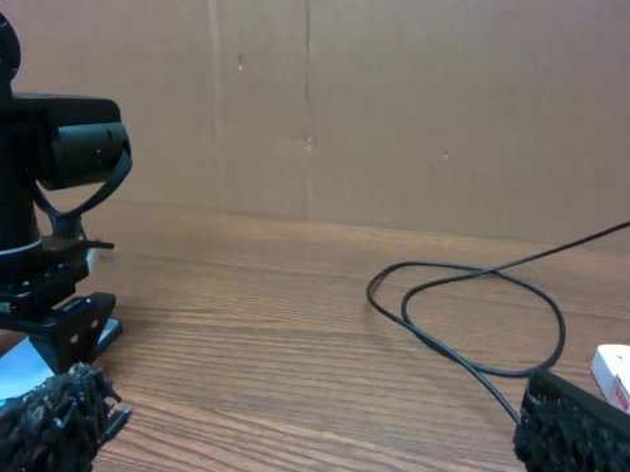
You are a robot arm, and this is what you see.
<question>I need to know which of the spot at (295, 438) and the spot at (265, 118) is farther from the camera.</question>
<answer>spot at (265, 118)</answer>
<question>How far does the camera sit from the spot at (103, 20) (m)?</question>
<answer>0.622</answer>
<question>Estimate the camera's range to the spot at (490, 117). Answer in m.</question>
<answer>0.545</answer>
